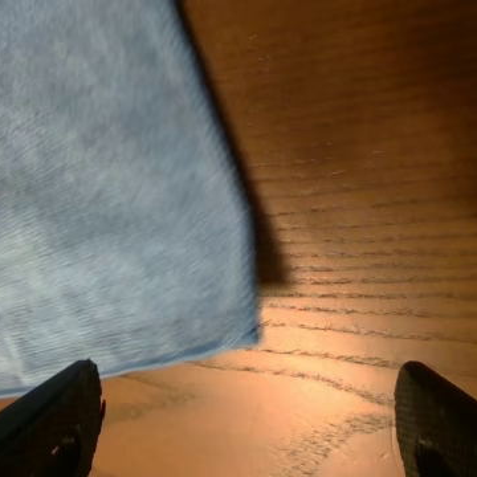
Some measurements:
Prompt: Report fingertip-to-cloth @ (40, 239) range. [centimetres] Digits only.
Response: 13.6

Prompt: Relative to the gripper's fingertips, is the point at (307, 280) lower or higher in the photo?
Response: higher

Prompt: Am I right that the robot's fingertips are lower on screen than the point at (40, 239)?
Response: yes

